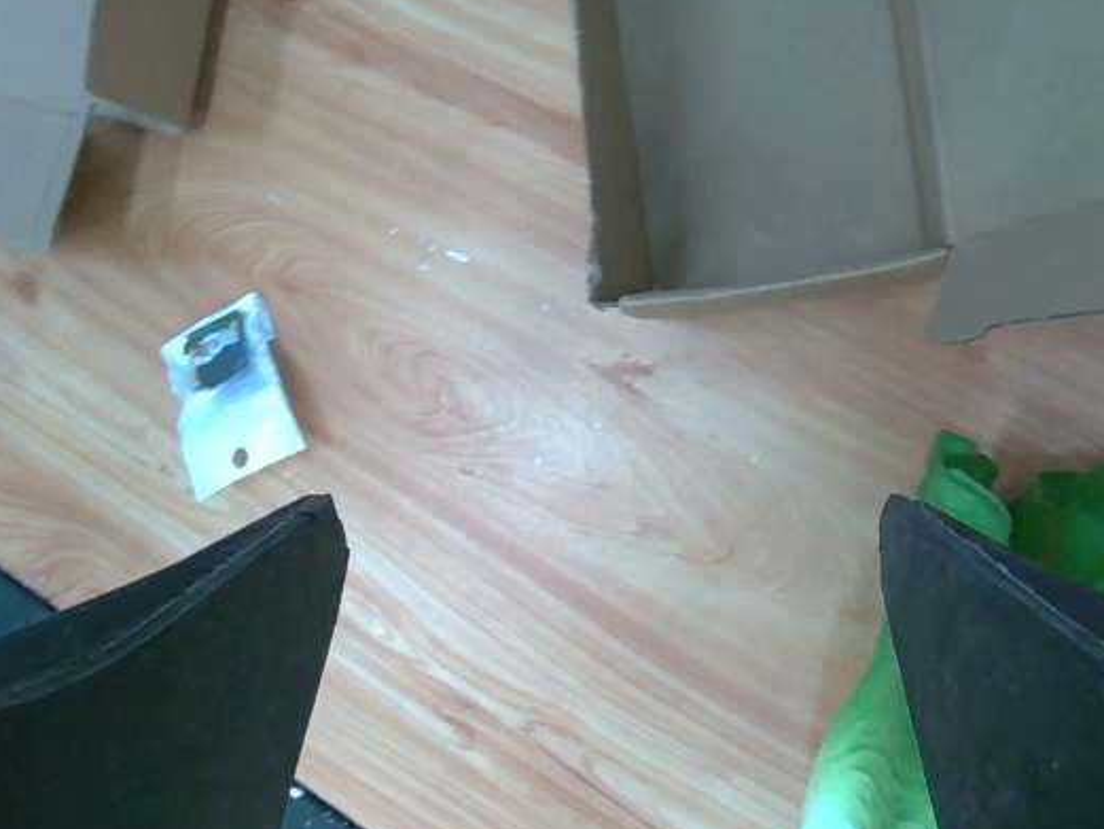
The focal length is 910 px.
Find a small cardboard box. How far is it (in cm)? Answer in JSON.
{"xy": [1026, 100], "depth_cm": 27.1}
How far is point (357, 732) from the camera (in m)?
0.346
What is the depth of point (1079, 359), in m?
0.271
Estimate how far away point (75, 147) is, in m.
0.357
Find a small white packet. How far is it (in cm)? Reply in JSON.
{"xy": [234, 427], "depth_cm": 34.0}
